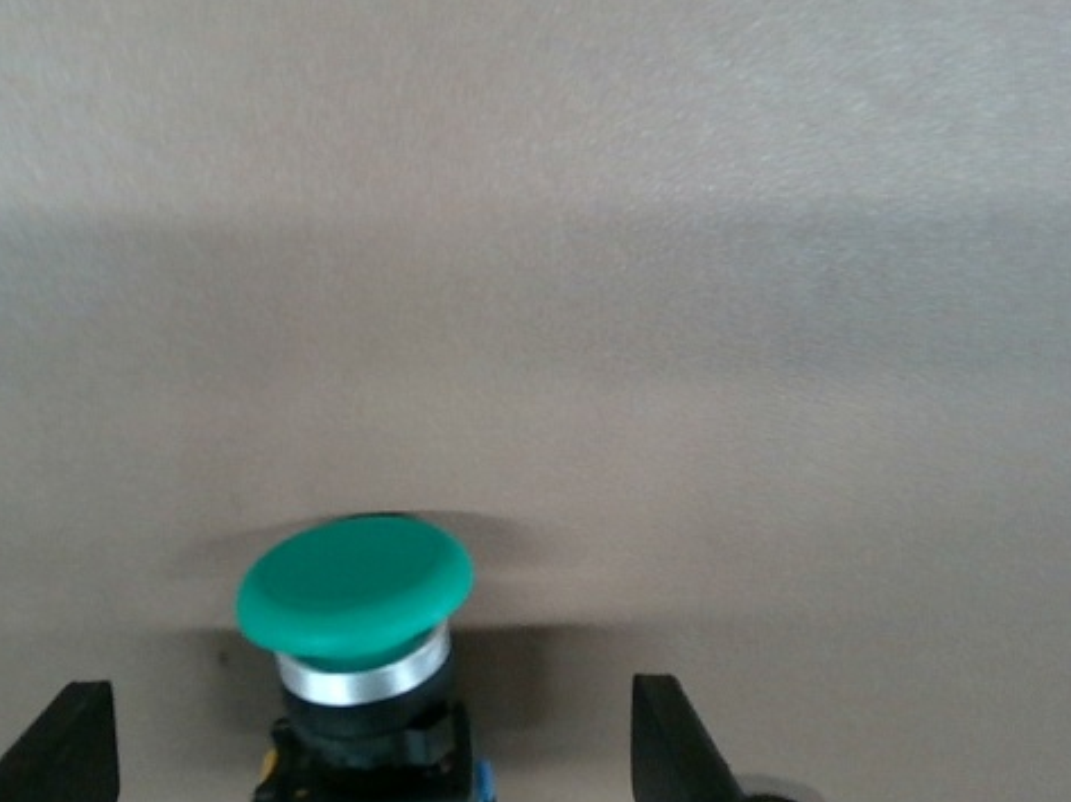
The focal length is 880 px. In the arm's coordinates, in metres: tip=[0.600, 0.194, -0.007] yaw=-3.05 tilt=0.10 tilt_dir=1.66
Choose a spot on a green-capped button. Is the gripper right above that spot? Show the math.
Green-capped button: at (349, 593)
Where the gripper would land: (379, 697)
Error right in the picture ≈ -0.002 m
Error up in the picture ≈ 0.032 m
Picture right, in the arm's axes = (cos(yaw), sin(yaw)) = (cos(-3.05), sin(-3.05)) = (-0.996, -0.091)
Picture up, in the arm's axes = (-sin(yaw), cos(yaw)) = (0.091, -0.996)
Move = error right * picture right + error up * picture up = -0.002 * (-0.996, -0.091) + 0.032 * (0.091, -0.996) = (0.005, -0.032) m
New position = tip + move = (0.600, 0.194) + (0.005, -0.032) = (0.605, 0.162) m
Length of the move = sqrt(0.005^2 + (-0.032)^2) = 0.032 m
Lined up (within 0.02 m)? 0.032 >= 0.02, so no
